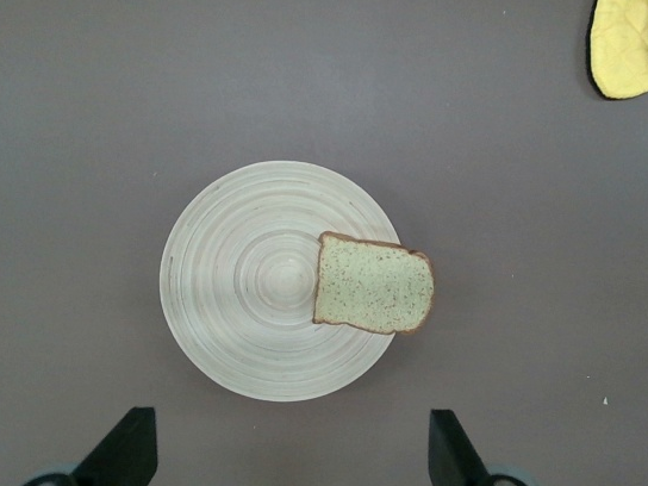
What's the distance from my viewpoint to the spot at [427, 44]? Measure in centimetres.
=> I'd say 55.6 cm.
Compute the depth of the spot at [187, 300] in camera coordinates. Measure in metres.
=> 0.567 m from the camera.
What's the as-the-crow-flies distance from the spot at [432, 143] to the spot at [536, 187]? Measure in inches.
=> 5.7 in or so.
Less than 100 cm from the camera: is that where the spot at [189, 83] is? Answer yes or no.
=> yes
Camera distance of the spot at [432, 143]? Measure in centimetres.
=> Its depth is about 57.5 cm.
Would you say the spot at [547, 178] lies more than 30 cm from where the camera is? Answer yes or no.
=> yes
